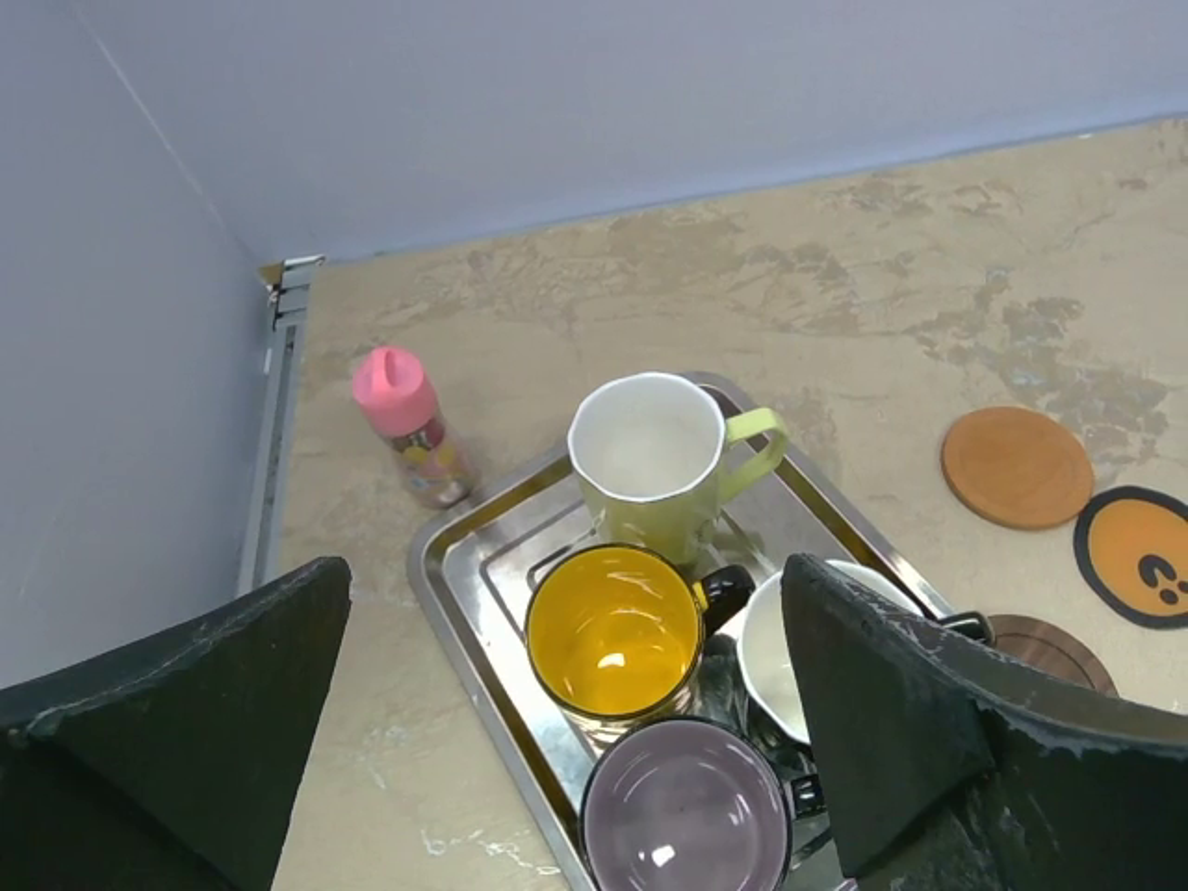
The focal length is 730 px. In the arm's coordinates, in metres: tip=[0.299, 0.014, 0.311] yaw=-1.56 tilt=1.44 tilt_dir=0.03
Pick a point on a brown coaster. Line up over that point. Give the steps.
Brown coaster: at (1016, 468)
Where the gripper would land: (645, 787)
Error right in the picture: about 0.244 m
Error up in the picture: about 0.187 m
Picture right, in the arm's axes = (cos(yaw), sin(yaw)) = (cos(-1.56), sin(-1.56)) = (0.011, -1.000)
Picture up, in the arm's axes = (-sin(yaw), cos(yaw)) = (1.000, 0.011)
Move = error right * picture right + error up * picture up = 0.244 * (0.011, -1.000) + 0.187 * (1.000, 0.011) = (0.190, -0.242) m
Target = tip + move = (0.299, 0.014) + (0.190, -0.242) = (0.489, -0.228) m
Length of the move = sqrt(0.190^2 + (-0.242)^2) = 0.308 m
Lined up before the move (within 0.02 m)? 0.308 >= 0.02, so no
